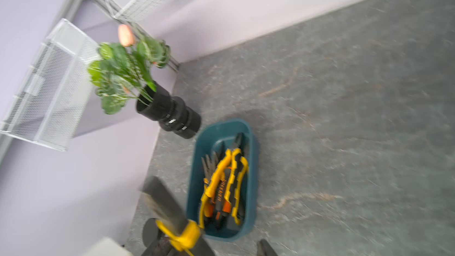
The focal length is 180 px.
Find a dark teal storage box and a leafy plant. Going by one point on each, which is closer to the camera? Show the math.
Dark teal storage box: pixel (222, 131), depth ≈ 47.8 cm
Leafy plant: pixel (120, 73), depth ≈ 42.7 cm
Compare the depths: 42.7 < 47.8
Answer: leafy plant
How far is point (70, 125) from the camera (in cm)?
43.9
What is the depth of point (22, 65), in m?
0.48
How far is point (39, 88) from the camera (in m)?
0.46
